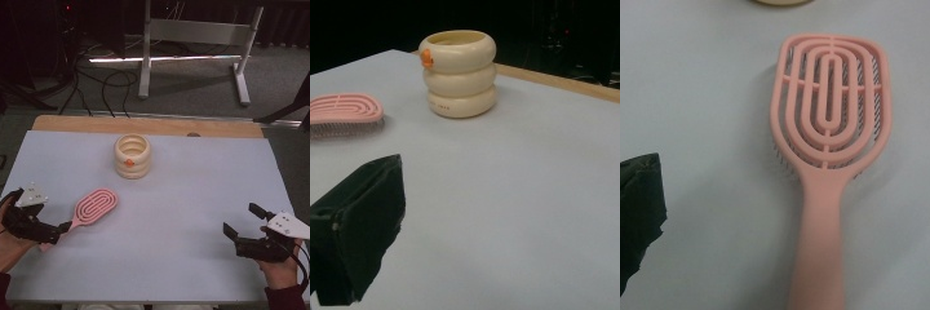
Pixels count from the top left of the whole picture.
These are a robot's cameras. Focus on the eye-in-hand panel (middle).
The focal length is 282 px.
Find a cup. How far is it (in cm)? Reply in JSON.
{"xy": [459, 74], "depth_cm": 35.3}
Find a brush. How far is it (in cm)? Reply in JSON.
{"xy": [331, 112], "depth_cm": 35.0}
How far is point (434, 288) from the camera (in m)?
0.20
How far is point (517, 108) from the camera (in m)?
0.42
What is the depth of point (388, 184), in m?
0.08
